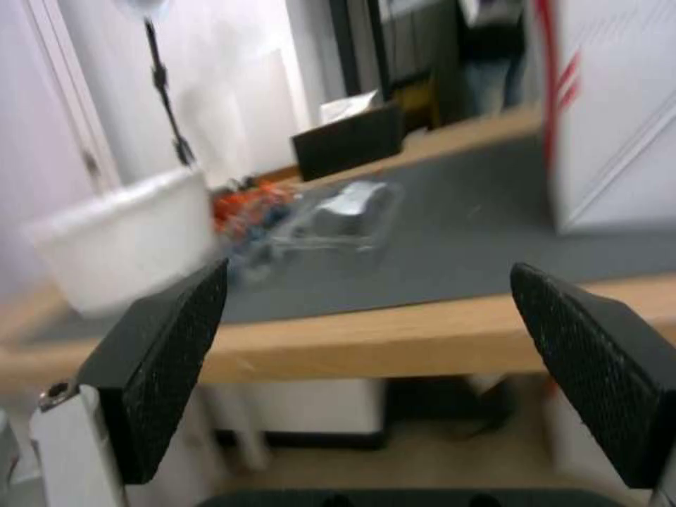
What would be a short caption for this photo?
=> Gripper facing a cluttered tabletop
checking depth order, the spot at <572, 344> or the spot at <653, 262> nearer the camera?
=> the spot at <572, 344>
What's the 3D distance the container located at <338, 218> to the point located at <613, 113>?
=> 23.4 cm
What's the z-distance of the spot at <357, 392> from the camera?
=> 111.7 cm
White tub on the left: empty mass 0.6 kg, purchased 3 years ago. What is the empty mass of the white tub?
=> The white tub has an empty mass of 0.6 kg.
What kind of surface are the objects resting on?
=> A dark grey tabletop with a wooden edge
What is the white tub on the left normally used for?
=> It is normally used for holding or storing things.
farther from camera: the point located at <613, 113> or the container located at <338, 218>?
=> the container
